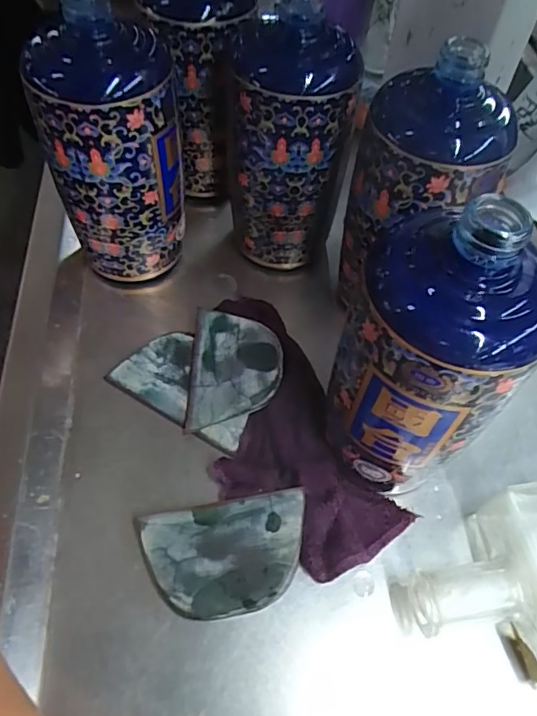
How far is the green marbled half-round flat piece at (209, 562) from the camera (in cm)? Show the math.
Endpoints: (139, 546), (303, 516)
Real span ≈ 8.9 cm
Apparent span = √((303 - 139)² + (546 - 516)²) = 167 px
Focal length ≈ 540 px
Depth = focal length × real span / apparent span = 540 × 8.9 / 167 = 28.8 cm
